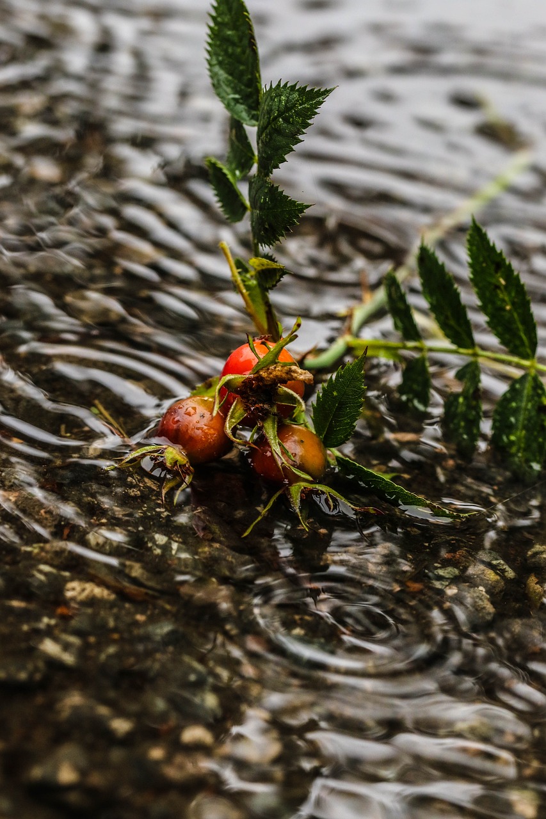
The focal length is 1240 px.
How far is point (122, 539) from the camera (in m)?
0.23
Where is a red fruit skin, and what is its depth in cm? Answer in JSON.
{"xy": [246, 365], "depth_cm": 23.2}
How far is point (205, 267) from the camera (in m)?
0.33
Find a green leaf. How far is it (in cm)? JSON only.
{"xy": [501, 295], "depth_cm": 26.1}
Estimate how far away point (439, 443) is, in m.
0.27
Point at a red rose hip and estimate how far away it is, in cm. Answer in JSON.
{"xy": [196, 429], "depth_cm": 23.6}
